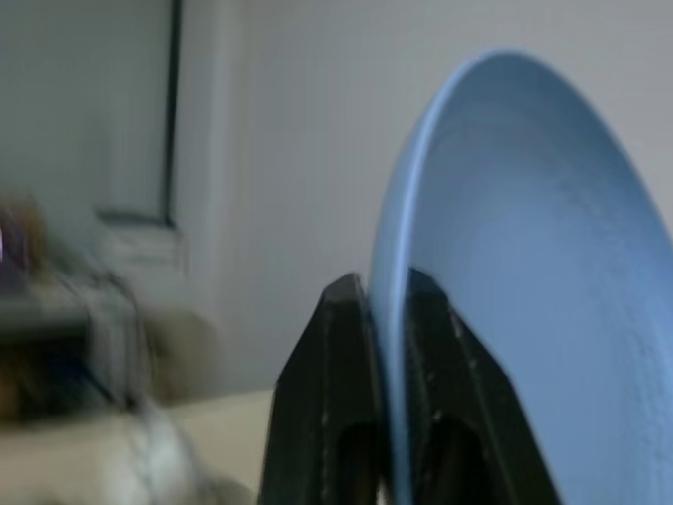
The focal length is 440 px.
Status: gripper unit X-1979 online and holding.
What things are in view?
Blue plate, black gripper fingers, pale wall, blurry clutter
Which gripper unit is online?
Unit X-1979
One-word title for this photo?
Gripping
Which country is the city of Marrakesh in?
Marrakesh is in Morocco.
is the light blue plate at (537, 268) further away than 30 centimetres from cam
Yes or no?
no
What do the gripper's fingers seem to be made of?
They look like black plastic or rubber.
